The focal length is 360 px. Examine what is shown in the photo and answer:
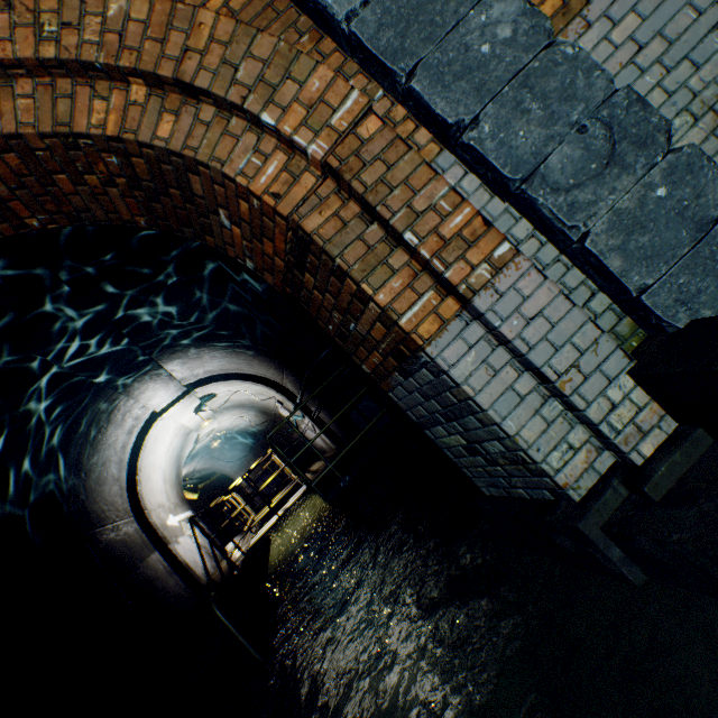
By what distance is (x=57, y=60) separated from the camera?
1812 millimetres

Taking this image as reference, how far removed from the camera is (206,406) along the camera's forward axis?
11344 millimetres

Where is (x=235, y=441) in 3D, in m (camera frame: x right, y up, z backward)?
(-5.83, -3.88, -16.88)

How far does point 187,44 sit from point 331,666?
4.99 metres

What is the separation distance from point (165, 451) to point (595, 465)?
452 inches

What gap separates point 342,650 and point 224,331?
5.02m

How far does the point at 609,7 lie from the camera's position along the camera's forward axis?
1854 mm

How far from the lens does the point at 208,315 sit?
240 inches

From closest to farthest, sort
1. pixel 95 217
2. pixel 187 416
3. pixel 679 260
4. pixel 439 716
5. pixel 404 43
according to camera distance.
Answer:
pixel 679 260, pixel 404 43, pixel 439 716, pixel 95 217, pixel 187 416

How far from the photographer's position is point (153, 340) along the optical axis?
20.0 feet

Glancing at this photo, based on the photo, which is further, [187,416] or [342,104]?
[187,416]

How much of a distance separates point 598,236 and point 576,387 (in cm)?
72

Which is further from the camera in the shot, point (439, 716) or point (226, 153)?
point (439, 716)

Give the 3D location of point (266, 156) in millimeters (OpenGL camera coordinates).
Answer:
(-497, 1088, -1929)

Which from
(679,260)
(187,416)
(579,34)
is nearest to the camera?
(679,260)

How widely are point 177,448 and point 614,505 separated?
1269cm

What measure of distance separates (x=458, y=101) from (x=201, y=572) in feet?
35.1

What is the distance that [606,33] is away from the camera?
186cm

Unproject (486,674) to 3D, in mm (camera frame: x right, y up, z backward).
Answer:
(766, -1900, -2160)

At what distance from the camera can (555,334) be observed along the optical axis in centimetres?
173

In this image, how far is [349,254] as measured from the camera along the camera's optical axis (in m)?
1.92

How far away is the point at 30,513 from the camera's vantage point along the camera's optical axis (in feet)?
16.0

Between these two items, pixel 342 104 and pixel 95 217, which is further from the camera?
pixel 95 217
